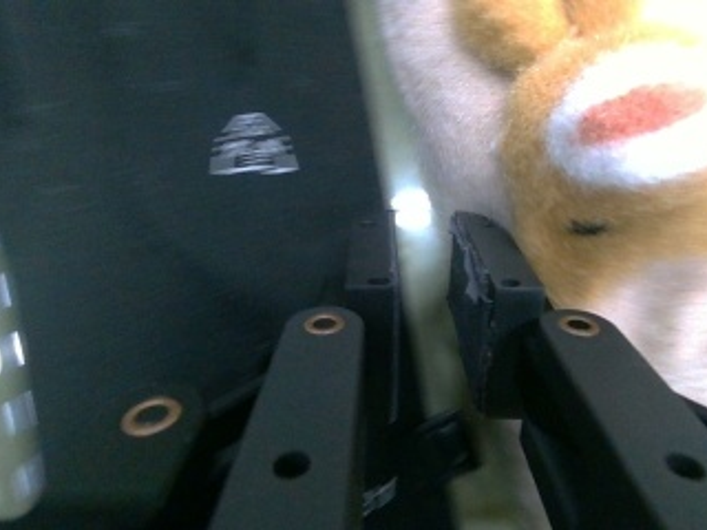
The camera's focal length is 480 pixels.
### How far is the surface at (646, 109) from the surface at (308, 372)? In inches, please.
approximately 3.3 in

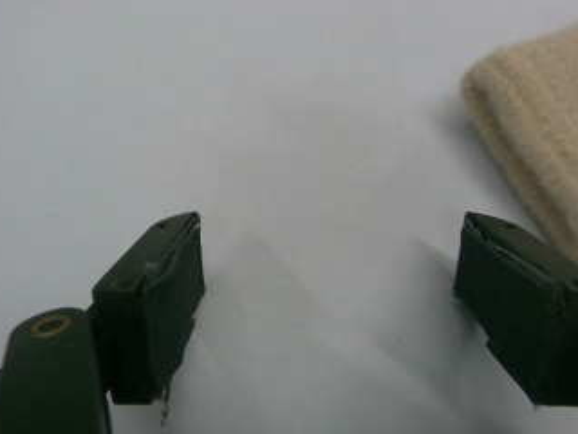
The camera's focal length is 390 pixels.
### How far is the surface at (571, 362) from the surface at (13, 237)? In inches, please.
approximately 5.5 in

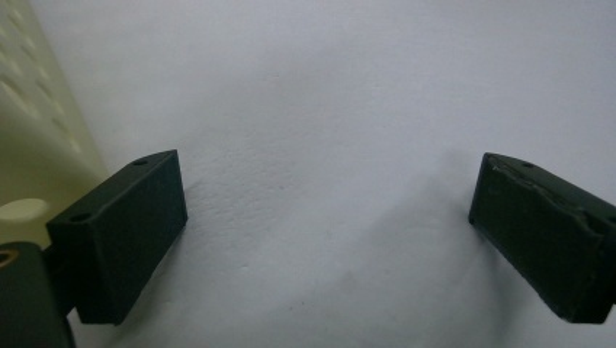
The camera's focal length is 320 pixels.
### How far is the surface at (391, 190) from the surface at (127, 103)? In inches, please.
approximately 3.9 in

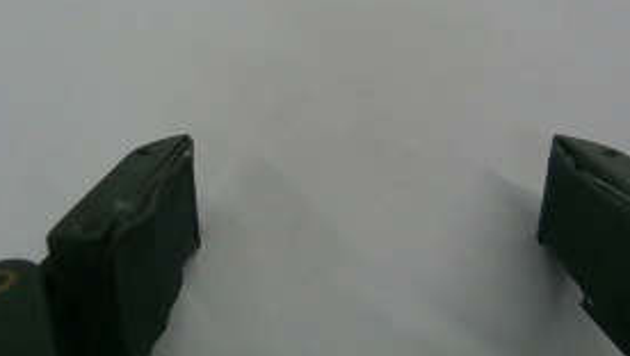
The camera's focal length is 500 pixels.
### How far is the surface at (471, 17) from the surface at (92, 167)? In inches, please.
approximately 4.1 in

